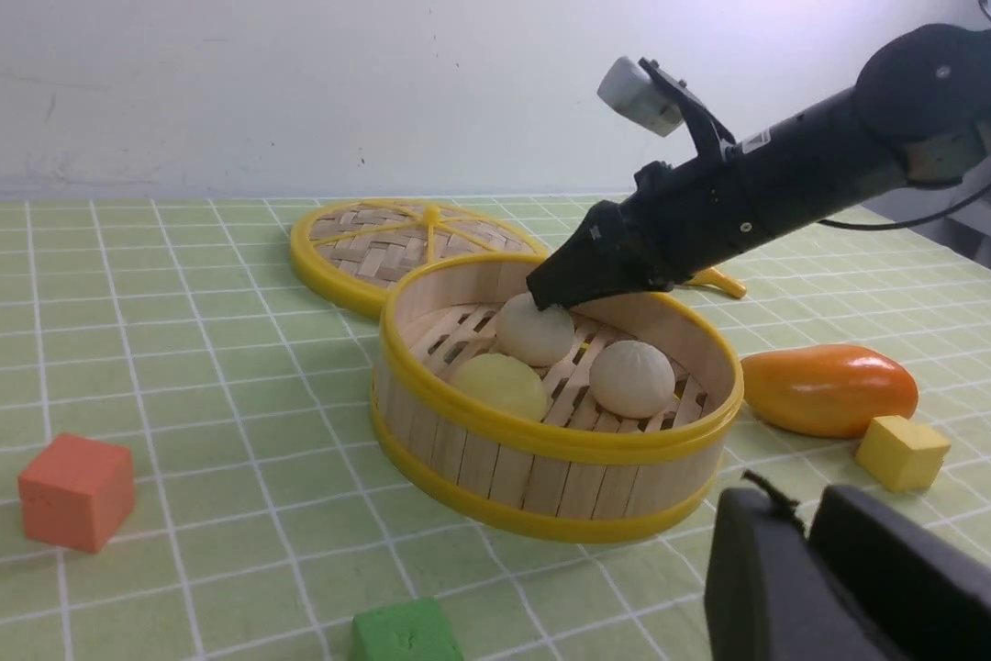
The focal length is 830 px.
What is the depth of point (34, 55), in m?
0.645
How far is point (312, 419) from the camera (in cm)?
48.7
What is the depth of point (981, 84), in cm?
35.4
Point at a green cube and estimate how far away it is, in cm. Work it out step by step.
Position in the image: (404, 630)
Opposite edges: (353, 629), (450, 629)
Span in pixels = 450 - 353 = 97 px
Real span ≈ 3.8 cm
Depth = focal length * real span / span in pixels = 830 * 3.8 / 97 = 32.5 cm
